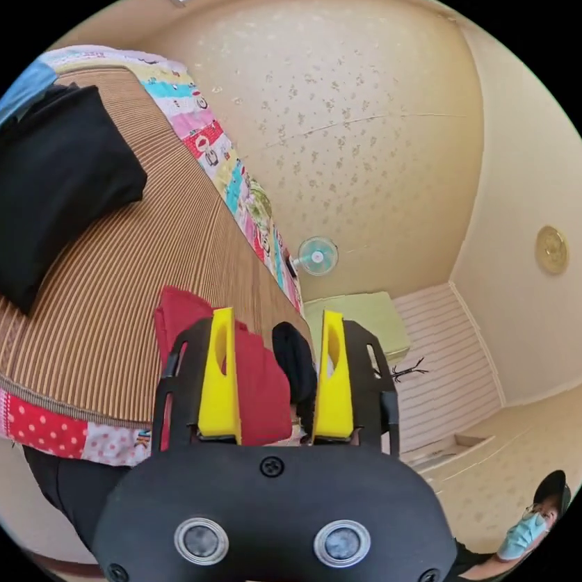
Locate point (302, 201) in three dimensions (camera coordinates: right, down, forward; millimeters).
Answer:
(107, -782, 1631)

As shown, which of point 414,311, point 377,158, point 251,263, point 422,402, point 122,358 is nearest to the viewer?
point 122,358

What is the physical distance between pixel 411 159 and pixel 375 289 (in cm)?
181.7

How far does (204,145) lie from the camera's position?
754 millimetres

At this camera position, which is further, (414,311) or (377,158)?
(414,311)

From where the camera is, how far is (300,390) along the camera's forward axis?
77.4 centimetres

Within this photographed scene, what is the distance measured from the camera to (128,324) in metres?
0.236

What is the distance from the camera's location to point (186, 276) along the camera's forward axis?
433 millimetres

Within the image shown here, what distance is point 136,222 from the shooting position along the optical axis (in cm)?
31.1

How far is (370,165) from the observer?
4.649 feet

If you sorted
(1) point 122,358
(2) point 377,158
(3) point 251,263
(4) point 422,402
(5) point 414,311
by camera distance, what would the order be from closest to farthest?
(1) point 122,358 → (3) point 251,263 → (2) point 377,158 → (4) point 422,402 → (5) point 414,311

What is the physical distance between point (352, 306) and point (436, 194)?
1757mm

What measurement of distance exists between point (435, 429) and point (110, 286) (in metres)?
3.237

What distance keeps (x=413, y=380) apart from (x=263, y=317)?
2.545 metres

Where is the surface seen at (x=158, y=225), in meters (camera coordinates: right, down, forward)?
(-0.297, -0.157, 0.377)

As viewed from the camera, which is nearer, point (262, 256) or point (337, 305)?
point (262, 256)

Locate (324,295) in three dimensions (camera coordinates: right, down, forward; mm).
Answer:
(466, 64, 2719)

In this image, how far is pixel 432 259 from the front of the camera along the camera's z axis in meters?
2.407

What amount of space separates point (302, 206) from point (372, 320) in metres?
1.706

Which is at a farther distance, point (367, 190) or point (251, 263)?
point (367, 190)

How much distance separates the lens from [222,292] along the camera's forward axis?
22.69 inches

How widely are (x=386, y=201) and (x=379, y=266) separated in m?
0.910

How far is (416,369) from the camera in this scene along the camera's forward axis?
2177 millimetres
